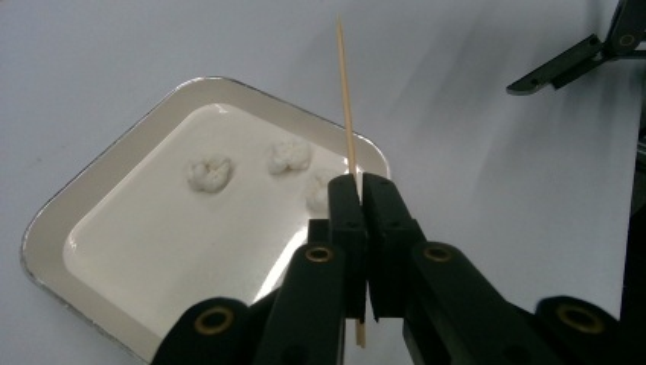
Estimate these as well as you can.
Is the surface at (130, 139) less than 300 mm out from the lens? yes
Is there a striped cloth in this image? no
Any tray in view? yes
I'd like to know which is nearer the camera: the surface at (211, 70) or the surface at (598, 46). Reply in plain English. It's the surface at (598, 46).
